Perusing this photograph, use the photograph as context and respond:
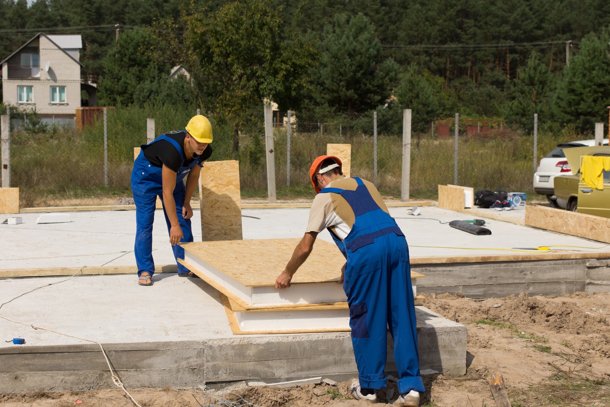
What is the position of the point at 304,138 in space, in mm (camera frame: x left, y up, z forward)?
(16, 1940, 17406)

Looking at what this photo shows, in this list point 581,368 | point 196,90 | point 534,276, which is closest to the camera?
point 581,368

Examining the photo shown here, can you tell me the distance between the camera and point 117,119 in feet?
56.1

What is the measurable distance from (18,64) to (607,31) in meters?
45.3

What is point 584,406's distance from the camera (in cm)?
399

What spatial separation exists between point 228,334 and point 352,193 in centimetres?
137

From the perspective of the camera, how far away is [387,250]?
12.3 ft

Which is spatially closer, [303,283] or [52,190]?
[303,283]

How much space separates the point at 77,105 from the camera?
1981 inches

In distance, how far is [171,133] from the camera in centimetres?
568

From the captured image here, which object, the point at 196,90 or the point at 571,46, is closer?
the point at 196,90

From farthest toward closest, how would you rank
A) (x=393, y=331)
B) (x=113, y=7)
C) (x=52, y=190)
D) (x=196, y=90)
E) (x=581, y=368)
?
(x=113, y=7) > (x=196, y=90) > (x=52, y=190) > (x=581, y=368) > (x=393, y=331)

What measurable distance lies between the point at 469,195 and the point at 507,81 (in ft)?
165

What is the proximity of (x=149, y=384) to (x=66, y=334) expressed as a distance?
696 millimetres

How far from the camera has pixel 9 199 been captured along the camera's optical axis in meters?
10.9

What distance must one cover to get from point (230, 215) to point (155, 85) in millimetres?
32638

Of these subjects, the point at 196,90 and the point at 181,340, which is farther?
the point at 196,90

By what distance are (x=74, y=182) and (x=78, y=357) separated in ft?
41.5

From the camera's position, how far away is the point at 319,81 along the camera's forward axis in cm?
3647

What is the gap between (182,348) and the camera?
4.00 meters

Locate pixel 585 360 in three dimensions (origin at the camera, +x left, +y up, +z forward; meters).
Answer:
(-2.40, -1.34, 4.99)

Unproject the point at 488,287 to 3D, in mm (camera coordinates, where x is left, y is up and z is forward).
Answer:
(-2156, -986, 6863)

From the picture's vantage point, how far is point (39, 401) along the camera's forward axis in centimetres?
372
